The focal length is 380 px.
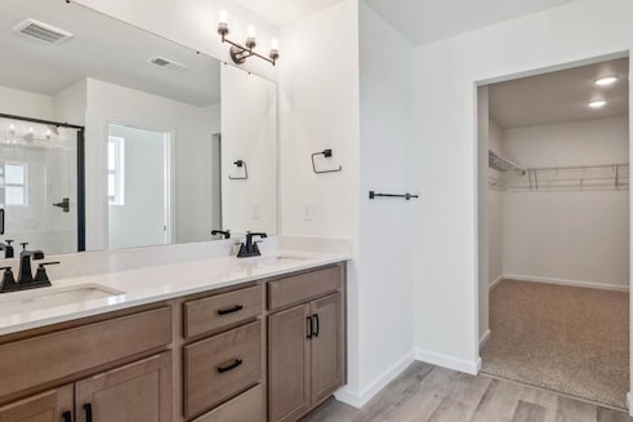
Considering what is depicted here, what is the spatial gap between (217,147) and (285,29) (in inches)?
41.8

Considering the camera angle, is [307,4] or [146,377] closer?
[146,377]

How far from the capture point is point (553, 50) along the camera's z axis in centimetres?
263

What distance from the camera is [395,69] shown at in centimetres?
285

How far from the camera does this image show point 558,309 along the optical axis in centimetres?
463

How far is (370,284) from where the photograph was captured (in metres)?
2.50

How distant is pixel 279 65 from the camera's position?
270 centimetres

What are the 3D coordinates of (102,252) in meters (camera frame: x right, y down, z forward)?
(-1.01, 0.19, 1.68)

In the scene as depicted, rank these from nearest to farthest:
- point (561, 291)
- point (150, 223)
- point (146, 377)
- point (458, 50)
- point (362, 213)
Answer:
1. point (146, 377)
2. point (150, 223)
3. point (362, 213)
4. point (458, 50)
5. point (561, 291)

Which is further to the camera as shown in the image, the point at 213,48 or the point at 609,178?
the point at 609,178

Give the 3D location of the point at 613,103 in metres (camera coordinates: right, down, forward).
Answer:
(3.57, -1.30, 4.99)

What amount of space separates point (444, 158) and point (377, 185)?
74 cm

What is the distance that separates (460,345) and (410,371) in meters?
0.42

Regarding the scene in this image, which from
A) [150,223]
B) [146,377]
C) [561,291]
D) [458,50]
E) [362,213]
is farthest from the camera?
[561,291]

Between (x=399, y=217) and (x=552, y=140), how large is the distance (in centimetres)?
451

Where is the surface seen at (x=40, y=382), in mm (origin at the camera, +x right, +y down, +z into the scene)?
(-784, 486, 995)

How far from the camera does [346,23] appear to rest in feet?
7.88

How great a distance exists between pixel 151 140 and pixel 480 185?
2.57 m

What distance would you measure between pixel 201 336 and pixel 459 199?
2.19 m

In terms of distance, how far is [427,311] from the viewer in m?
3.06

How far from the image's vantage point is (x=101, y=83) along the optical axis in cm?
174

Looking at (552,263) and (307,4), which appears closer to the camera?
(307,4)

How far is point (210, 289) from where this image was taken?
148 cm
